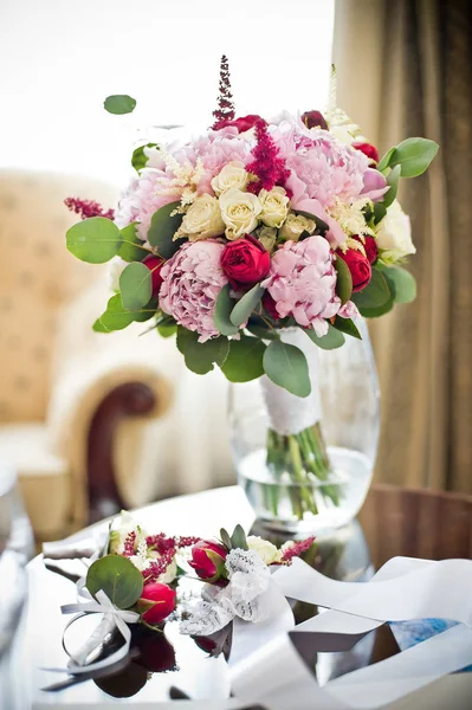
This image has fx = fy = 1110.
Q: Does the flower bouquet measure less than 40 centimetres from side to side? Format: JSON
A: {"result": true}
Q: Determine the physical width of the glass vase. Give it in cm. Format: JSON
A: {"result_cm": 15}
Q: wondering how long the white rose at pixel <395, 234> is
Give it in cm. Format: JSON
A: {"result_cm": 5}
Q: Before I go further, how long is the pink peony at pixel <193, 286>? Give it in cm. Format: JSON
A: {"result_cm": 8}
